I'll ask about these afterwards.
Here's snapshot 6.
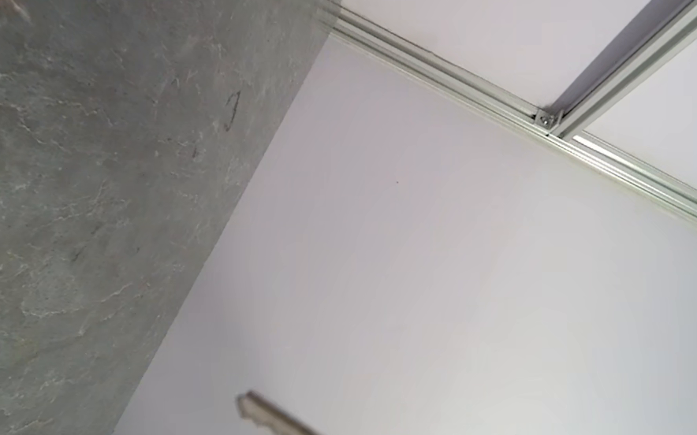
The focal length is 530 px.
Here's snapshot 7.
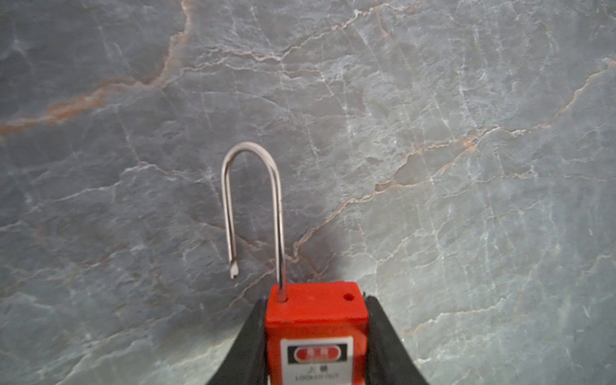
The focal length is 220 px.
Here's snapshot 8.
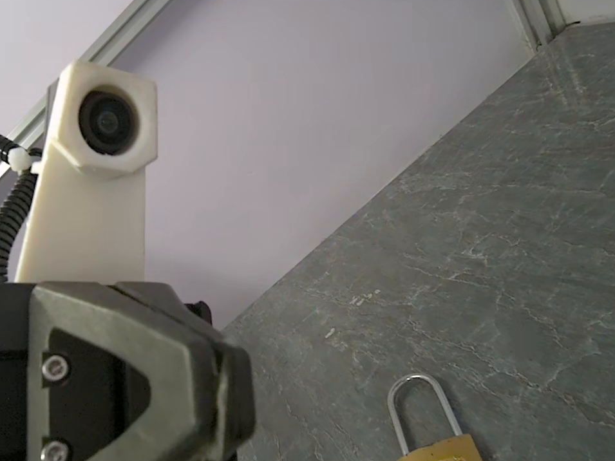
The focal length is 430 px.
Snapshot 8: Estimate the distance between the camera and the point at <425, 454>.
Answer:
34.0 centimetres
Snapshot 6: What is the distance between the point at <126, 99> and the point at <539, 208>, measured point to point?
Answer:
68.4 centimetres
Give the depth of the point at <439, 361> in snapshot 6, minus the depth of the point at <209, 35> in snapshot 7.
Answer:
65.8 centimetres
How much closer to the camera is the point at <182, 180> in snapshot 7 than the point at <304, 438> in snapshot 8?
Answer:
32.9 centimetres
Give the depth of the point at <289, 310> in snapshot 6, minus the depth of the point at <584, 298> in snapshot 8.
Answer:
34.3 centimetres
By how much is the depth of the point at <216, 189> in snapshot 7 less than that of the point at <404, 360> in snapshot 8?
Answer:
33.3 centimetres
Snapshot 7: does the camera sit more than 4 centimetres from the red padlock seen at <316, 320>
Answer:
Yes
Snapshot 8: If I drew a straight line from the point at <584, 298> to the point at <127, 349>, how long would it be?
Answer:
39.1 centimetres
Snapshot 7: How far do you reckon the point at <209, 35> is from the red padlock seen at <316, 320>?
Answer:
12.0 centimetres
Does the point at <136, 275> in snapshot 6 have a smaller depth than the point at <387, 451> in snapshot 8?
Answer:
No
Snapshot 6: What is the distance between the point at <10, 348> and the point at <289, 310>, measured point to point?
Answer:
46.1 centimetres
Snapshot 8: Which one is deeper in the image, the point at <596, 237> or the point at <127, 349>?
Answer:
The point at <596, 237>
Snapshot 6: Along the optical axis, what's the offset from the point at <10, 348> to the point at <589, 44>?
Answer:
39.6 centimetres
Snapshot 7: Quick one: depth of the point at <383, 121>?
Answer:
12.0 centimetres
